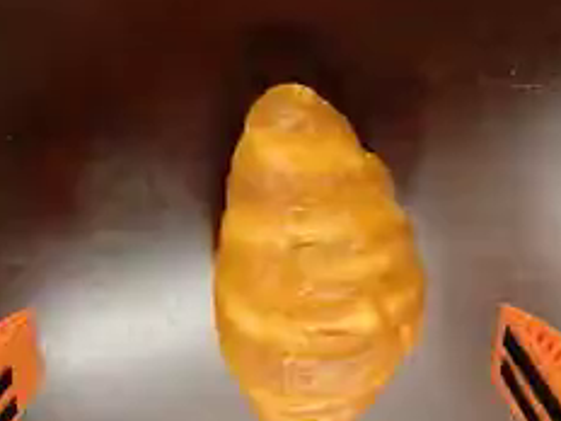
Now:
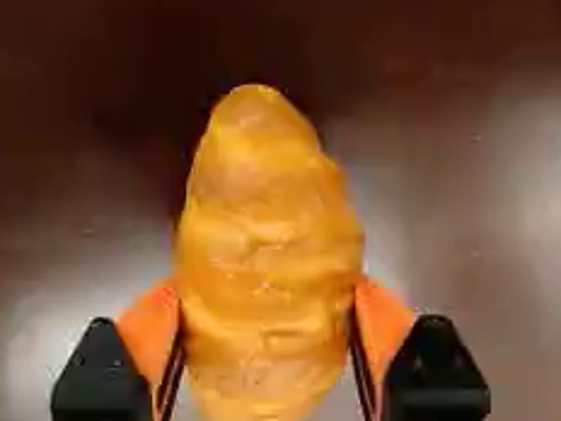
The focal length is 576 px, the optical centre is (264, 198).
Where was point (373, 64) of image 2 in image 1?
[414, 70]
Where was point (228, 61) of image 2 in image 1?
[253, 66]
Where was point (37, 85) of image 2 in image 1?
[43, 91]
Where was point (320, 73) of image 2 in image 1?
[354, 80]
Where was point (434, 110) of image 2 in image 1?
[479, 121]
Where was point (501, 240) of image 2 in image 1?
[547, 262]
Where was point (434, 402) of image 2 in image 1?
moved
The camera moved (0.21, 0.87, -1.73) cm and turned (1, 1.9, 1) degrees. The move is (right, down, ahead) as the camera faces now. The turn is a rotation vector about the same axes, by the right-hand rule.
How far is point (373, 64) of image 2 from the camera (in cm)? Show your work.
Match in image 1: (414, 70)
Lens distortion: small
With the camera's turn undone = (414, 70) rotated by (-1, -1.9, -1) degrees = (391, 79)
Disparity in x = 391 - 373 = 18 px
Pixels from centre = 391 - 264 = 127 px
Depth = (focal length * move right - pixels from centre * move ahead) / disparity = (576 * 0.21 - 127 * (-1.73)) / 18 = (120.96 - (-219.71)) / 18 = 340.67 / 18 = 18.9 cm
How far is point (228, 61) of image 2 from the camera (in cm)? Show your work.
Match in image 1: (253, 66)
Lens distortion: small
With the camera's turn undone = (253, 66) rotated by (-1, -1.9, -1) degrees = (232, 77)
Disparity in y = 77 - 61 = 16 px
Pixels from centre = 77 - 198 = -121 px
Depth = (focal length * move down - pixels from centre * move ahead) / disparity = (576 * 0.87 - (-121) * (-1.73)) / 16 = (501.12 - 209.33) / 16 = 291.79 / 16 = 18.2 cm
